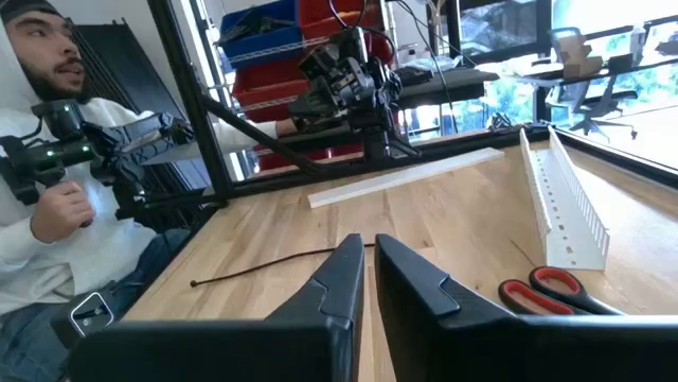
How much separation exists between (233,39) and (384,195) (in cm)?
198.8

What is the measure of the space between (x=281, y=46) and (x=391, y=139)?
63.98 inches

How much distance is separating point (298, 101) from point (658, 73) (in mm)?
2662

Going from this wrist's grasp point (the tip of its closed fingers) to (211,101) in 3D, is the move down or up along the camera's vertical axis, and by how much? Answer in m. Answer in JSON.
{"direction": "up", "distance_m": 0.204}

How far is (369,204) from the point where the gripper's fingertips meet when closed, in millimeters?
492

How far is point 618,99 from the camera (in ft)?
7.468

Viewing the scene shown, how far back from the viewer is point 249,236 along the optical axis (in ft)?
1.910

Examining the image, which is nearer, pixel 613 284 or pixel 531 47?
pixel 613 284

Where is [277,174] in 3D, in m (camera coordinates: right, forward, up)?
(-0.145, 0.805, 0.041)

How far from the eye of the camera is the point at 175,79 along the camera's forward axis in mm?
674

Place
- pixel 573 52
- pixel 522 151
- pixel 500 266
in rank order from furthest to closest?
pixel 573 52 → pixel 522 151 → pixel 500 266

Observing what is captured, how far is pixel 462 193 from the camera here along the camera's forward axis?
0.556 meters

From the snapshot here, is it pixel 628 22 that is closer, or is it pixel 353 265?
pixel 353 265

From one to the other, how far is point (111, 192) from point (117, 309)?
45.4cm

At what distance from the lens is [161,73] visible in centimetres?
287.2

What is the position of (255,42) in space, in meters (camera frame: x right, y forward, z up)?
(-0.517, 2.131, 0.926)

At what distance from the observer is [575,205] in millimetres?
453

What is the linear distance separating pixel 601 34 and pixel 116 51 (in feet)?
11.165

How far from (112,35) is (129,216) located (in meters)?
2.489

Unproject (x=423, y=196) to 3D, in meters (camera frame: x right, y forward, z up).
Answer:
(0.141, 0.580, -0.008)

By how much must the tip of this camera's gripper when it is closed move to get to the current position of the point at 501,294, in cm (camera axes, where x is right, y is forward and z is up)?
(14.3, 21.5, -7.8)

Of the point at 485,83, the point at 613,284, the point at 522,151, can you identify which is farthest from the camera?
the point at 485,83

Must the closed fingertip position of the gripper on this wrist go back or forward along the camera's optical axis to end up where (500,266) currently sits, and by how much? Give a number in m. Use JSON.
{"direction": "forward", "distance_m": 0.260}

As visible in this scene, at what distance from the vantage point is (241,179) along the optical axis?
2.764 feet

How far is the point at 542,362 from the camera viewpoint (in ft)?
0.118

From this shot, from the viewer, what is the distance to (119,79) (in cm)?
249.6

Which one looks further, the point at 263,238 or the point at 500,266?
the point at 263,238
